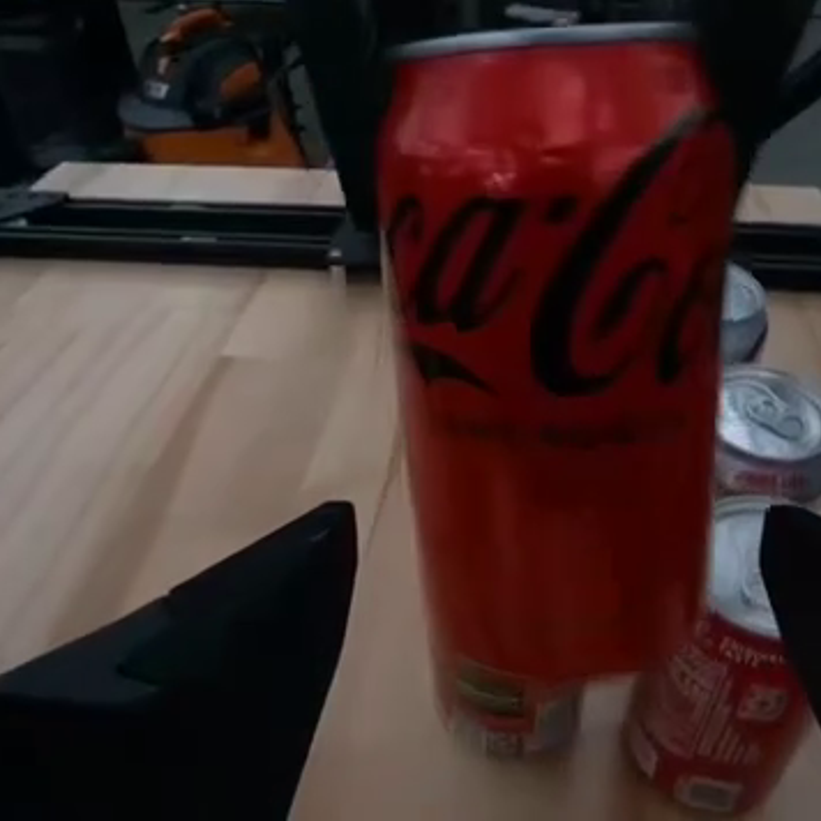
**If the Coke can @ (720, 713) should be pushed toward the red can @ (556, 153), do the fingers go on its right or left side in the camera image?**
Right.

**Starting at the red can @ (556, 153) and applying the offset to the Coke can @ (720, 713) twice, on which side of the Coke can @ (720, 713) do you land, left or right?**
Right.

